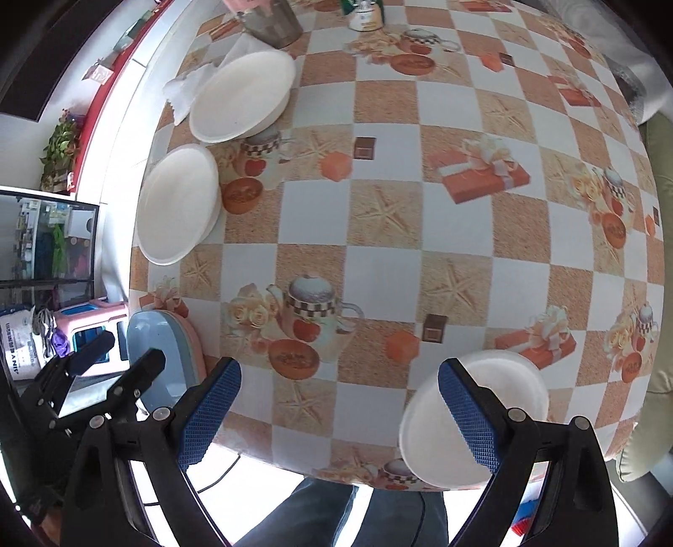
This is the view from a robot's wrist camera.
true distance the checked tablecloth near (379, 253) to the pink plate near (196, 349): 20.7 cm
the white bowl near (509, 383)–the point at (139, 305) distance: 44.5 cm
the point at (376, 144) range from camera: 21.5 cm
true distance the blue plates near (156, 337) to the point at (196, 456): 26.7 cm
real distance the point at (392, 383) to the point at (400, 323): 5.5 cm
measured depth of the white bowl near (509, 383): 18.5 cm
